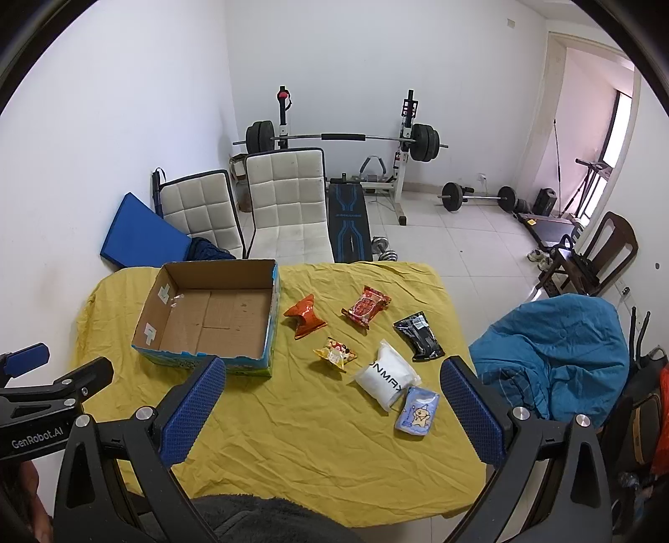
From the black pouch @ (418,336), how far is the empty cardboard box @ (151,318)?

26.7 inches

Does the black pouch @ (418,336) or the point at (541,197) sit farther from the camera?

The point at (541,197)

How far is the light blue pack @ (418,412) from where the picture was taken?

18.2 inches

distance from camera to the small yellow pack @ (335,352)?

21.8 inches

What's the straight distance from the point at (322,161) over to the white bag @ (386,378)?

41.7 inches

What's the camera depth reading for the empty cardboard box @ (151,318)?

21.2 inches

